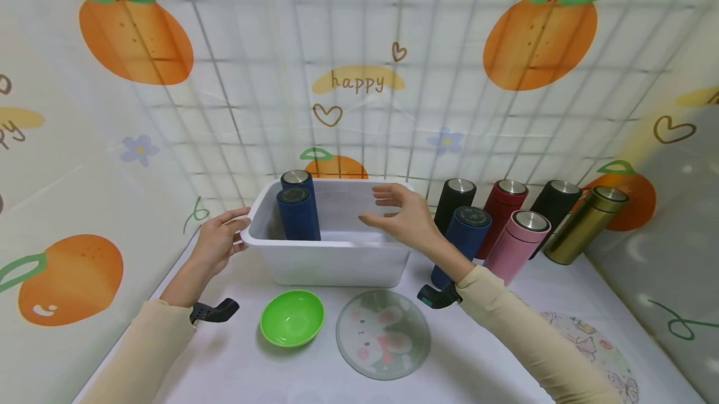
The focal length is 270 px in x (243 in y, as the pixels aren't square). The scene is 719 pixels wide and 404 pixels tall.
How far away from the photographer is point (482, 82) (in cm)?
44.9

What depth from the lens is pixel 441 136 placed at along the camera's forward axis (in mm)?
529

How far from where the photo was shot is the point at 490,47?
411 millimetres

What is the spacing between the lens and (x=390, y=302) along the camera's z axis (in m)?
0.56

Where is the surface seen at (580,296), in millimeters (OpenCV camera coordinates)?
(477, 228, 582)

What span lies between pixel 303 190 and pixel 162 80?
32.3cm

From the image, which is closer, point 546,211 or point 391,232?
point 391,232

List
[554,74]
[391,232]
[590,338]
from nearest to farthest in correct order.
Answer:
[391,232]
[554,74]
[590,338]

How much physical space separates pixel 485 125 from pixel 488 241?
0.29m

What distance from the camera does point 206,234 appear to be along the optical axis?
0.45 metres

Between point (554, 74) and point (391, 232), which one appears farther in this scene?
point (554, 74)

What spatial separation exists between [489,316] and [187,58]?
2.046 feet

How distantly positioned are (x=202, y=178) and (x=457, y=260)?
23.39 inches

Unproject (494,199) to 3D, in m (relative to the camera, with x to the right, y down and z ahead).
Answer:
(0.284, -0.006, 0.568)

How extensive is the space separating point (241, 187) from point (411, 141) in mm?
420

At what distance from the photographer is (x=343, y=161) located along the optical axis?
0.60 m

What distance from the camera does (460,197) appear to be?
21.77 inches

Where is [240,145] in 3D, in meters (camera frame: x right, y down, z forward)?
(-0.251, -0.132, 0.569)

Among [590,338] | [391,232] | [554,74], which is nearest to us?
[391,232]

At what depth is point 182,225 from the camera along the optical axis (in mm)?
674

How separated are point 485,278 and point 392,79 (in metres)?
0.38

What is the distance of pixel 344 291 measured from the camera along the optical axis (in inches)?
22.94

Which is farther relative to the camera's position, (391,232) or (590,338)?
(590,338)
